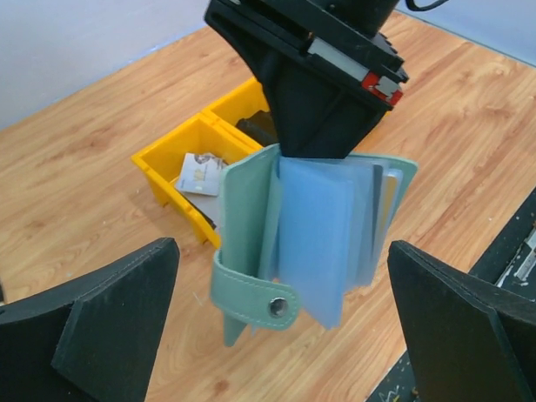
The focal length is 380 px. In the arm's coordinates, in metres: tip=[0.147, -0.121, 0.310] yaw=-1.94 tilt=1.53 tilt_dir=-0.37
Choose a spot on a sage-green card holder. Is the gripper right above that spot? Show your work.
Sage-green card holder: at (258, 302)
Going straight down, the gripper lands at: (282, 276)
Offset right in the picture ≈ -0.011 m
Offset up in the picture ≈ -0.011 m
Picture right, in the arm's axes = (cos(yaw), sin(yaw)) = (cos(-1.94), sin(-1.94)) = (-0.361, -0.933)
Picture up, in the arm's axes = (-sin(yaw), cos(yaw)) = (0.933, -0.361)
Move = offset right · picture right + offset up · picture up = -0.011 · (-0.361, -0.933) + (-0.011) · (0.933, -0.361) = (-0.006, 0.014) m
New position = tip + move = (0.147, -0.121) + (-0.006, 0.014) = (0.141, -0.107) m
Distance to move = √((-0.006)² + 0.014²) = 0.015 m
Lined up (within 0.02 m)? 0.015 < 0.02, so yes
